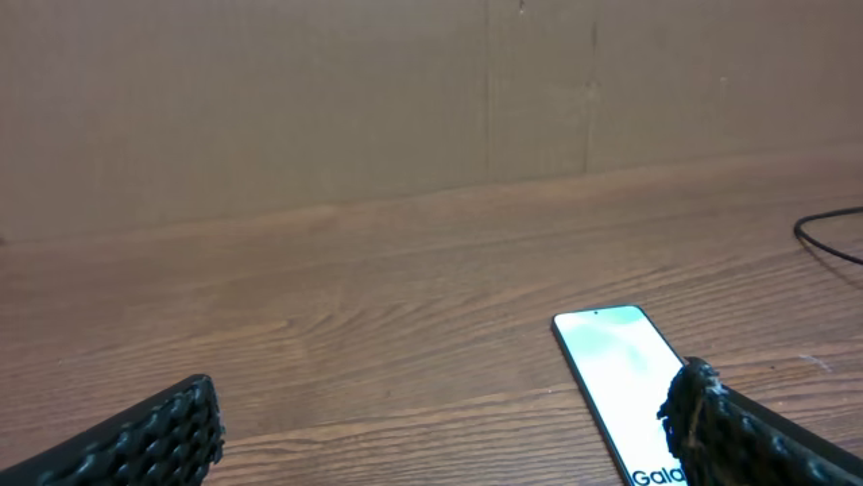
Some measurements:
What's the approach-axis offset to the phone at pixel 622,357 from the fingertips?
17.7 centimetres in the pointing direction.

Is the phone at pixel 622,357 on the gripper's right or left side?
Right, that's it.

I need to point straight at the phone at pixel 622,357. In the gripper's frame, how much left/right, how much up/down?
You'd move 13.7 centimetres to the right and 14.0 centimetres down.

